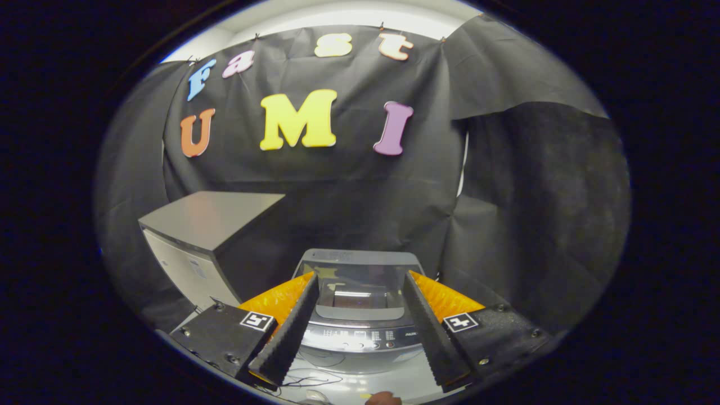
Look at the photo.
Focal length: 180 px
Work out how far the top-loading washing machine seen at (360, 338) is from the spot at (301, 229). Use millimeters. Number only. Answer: 742
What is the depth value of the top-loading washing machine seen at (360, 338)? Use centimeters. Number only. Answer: 27.6
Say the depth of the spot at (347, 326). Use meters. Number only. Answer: 0.307
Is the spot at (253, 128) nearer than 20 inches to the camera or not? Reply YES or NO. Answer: NO
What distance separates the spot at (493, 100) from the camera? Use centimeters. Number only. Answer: 37.2
